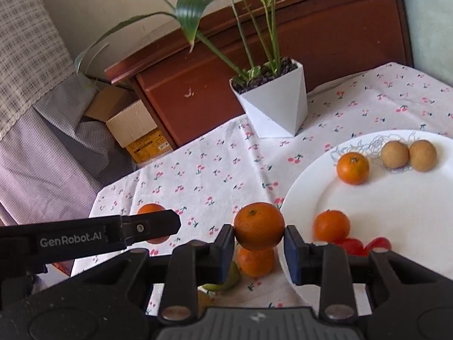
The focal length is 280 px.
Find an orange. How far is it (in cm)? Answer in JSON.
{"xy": [256, 262], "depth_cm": 20.4}
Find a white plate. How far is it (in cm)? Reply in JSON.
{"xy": [429, 232], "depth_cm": 17.9}
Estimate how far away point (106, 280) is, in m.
0.070
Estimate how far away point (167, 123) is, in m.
0.415
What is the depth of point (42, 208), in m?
0.457
